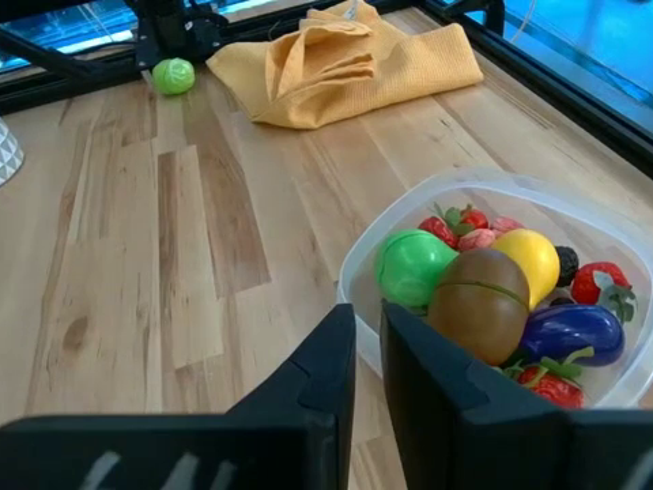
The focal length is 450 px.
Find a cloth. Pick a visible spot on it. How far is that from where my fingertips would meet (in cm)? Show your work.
Where the fingertips would meet: pixel (375, 325), depth: about 10.9 cm
Cloth: pixel (347, 67), depth: about 46.2 cm
Forward = object depth - fingertip depth = 46.2 - 10.9 = 35.3 cm
Right of the fingertips: about 0.6 cm
Down from the fingertips: about -20.8 cm
Total distance = sqrt(forward^2 + right^2 + down^2) = sqrt(35.3^2 + 0.6^2 + (-20.8)^2) = 41.0 cm
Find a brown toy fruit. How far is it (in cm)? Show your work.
Pixel: (478, 308)
Edge pixels: (439, 280), (524, 323)
Span in the image = sqrt((524 - 439)^2 + (323 - 280)^2) = 95 px
Actual span: about 4.8 cm
Distance from the camera = focal length * actual span / span in the image = 450 * 4.8 / 95 = 22.7 cm
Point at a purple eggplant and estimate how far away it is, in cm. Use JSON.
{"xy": [569, 327], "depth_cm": 24.2}
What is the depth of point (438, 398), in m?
0.065
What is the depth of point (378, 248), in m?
0.309
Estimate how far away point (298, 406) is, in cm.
6.0
